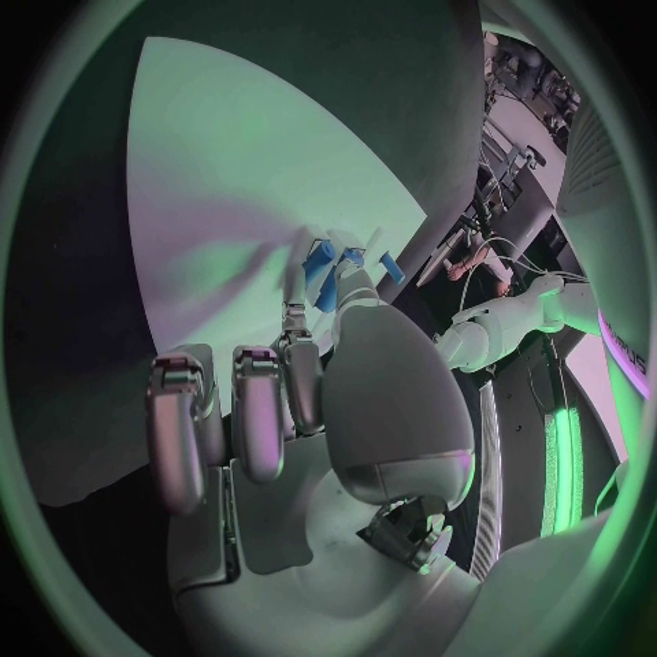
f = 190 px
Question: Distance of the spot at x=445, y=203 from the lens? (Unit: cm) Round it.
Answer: ~32 cm

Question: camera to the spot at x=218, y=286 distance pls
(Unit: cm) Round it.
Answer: ~12 cm

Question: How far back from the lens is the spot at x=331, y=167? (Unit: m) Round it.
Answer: ~0.11 m

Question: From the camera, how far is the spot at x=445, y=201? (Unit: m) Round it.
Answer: ~0.31 m

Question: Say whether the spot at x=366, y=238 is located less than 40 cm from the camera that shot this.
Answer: Yes

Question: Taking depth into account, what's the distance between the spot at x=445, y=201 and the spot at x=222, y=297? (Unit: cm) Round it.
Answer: ~44 cm

